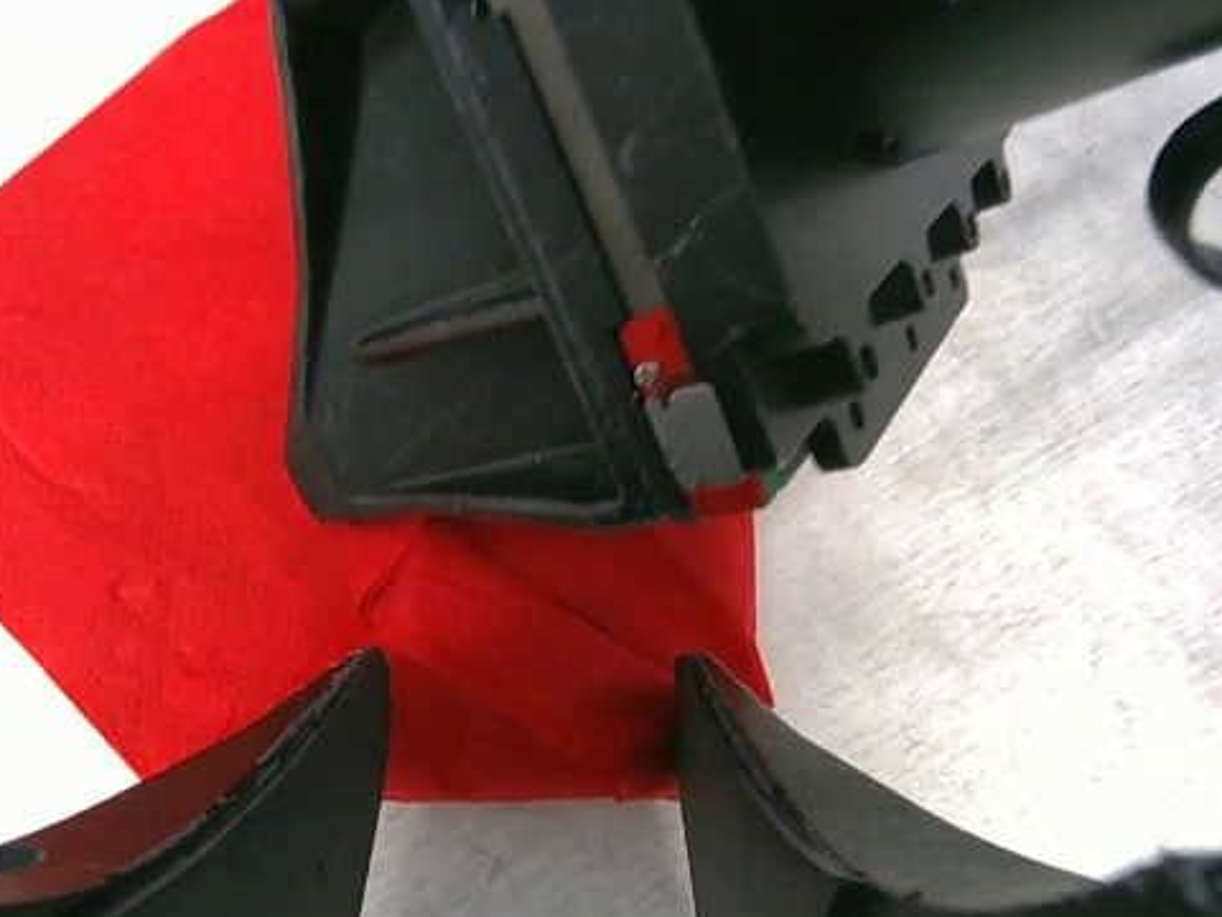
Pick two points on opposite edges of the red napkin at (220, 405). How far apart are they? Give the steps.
Actual size ≈ 14.8 cm
Opposite edges: (14, 181), (580, 796)
Size in the image = sqrt((580 - 14)^2 + (796 - 181)^2) = 836 px
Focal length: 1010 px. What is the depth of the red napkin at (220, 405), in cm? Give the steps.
Depth = focal length * actual size / size in the image = 1010 * 14.8 / 836 = 17.9 cm
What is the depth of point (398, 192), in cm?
11.6
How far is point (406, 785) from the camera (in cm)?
17.1
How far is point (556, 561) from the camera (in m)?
0.171
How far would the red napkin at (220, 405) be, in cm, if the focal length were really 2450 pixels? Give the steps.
Depth = focal length * actual size / size in the image = 2450 * 14.8 / 836 = 43.4 cm
